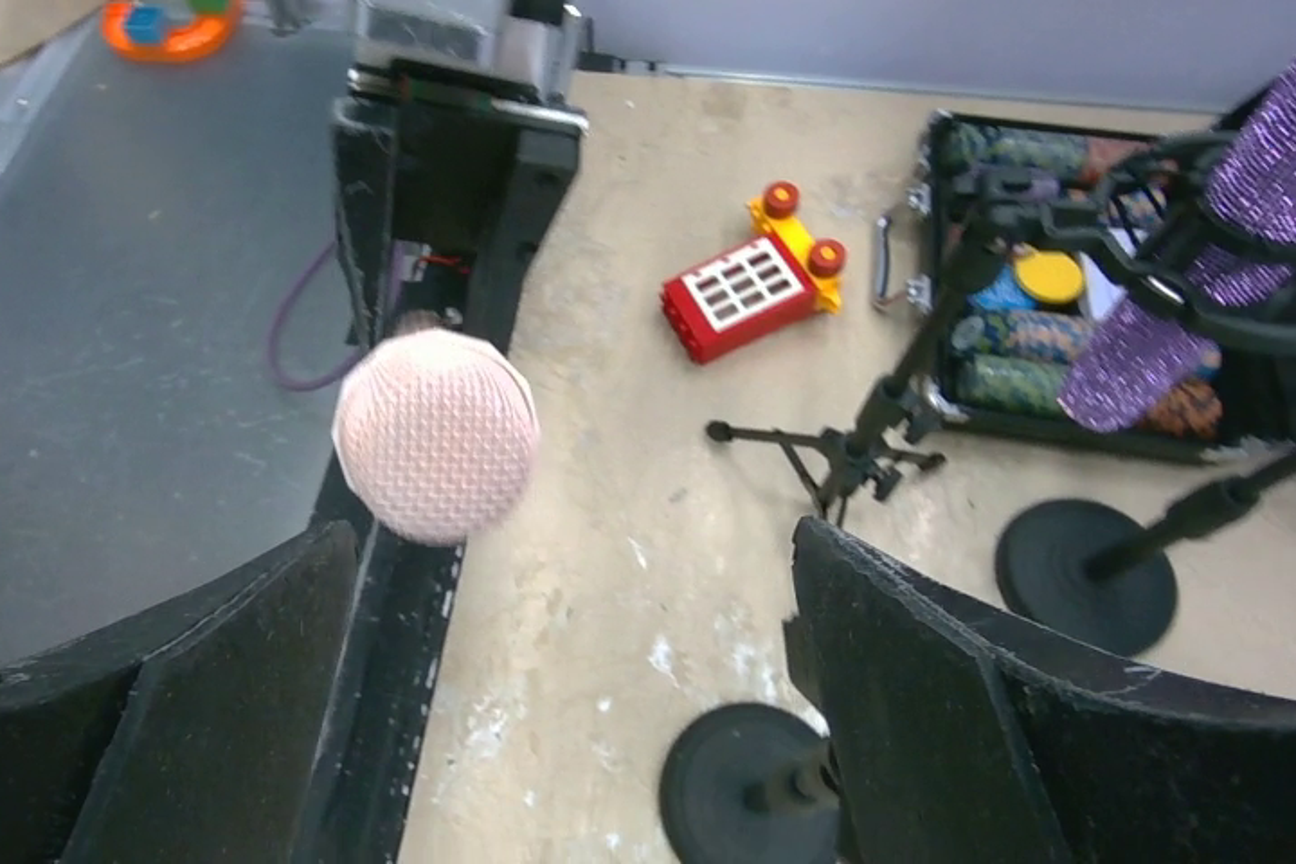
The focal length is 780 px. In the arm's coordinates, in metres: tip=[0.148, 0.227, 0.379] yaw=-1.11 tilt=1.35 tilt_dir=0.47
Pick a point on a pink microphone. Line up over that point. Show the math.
Pink microphone: pixel (432, 432)
Going straight down, the gripper lands at: (594, 802)
Error right in the picture ≈ -0.030 m
Error up in the picture ≈ 0.036 m
Picture right, in the arm's axes = (cos(yaw), sin(yaw)) = (cos(-1.11), sin(-1.11)) = (0.445, -0.896)
Picture up, in the arm's axes = (-sin(yaw), cos(yaw)) = (0.896, 0.445)
Move = error right · picture right + error up · picture up = -0.030 · (0.445, -0.896) + 0.036 · (0.896, 0.445) = (0.019, 0.043) m
Target = tip + move = (0.148, 0.227) + (0.019, 0.043) = (0.167, 0.270) m
Length of the move = √(0.019² + 0.043²) = 0.047 m
Lined up already (within 0.02 m)? 0.047 ≥ 0.02, so no
